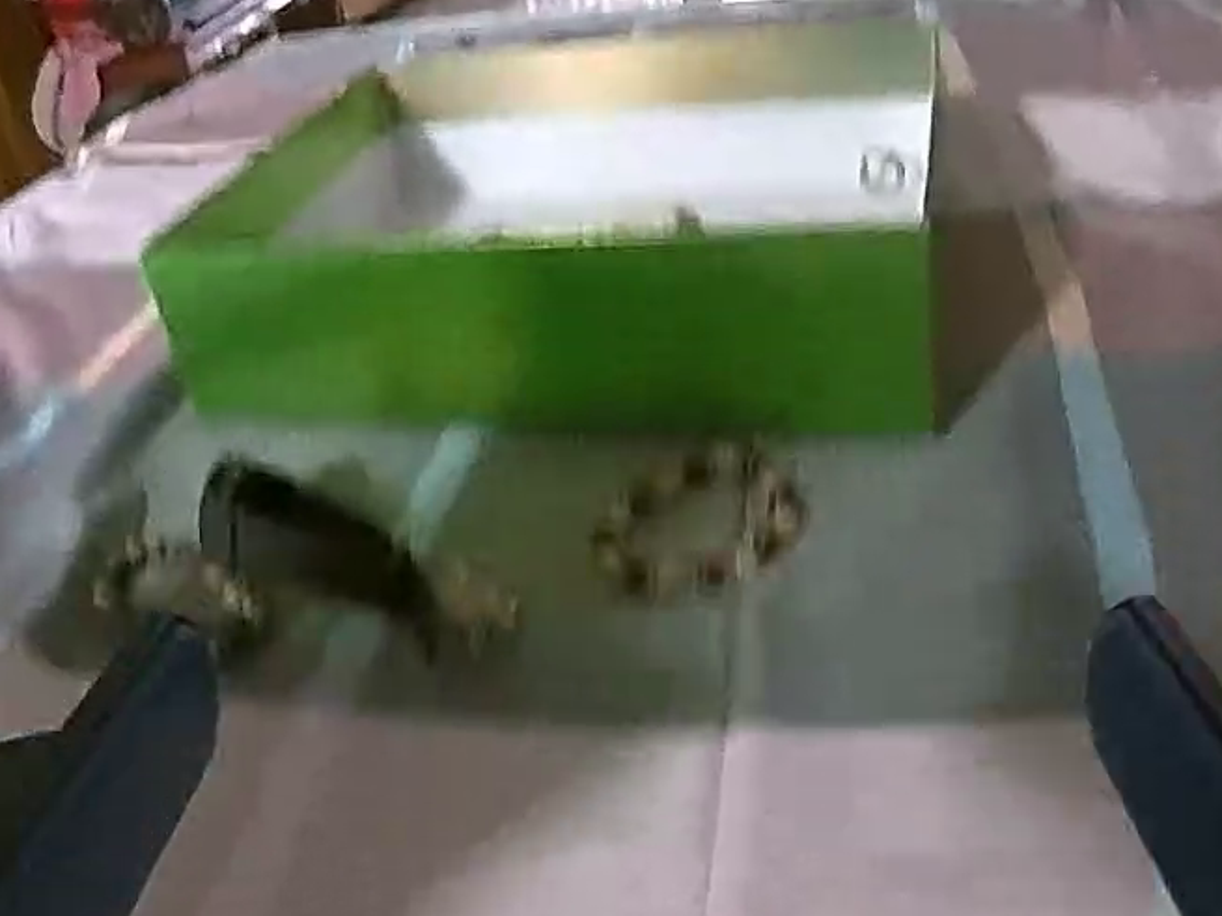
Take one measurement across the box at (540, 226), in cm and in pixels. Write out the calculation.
Real span ≈ 33.4 cm
Edges: (166, 231), (1000, 221)
Apparent span = √((1000 - 166)² + (231 - 221)²) = 834 px
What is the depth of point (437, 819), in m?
0.245
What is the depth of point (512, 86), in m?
0.539
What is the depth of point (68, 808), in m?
0.079
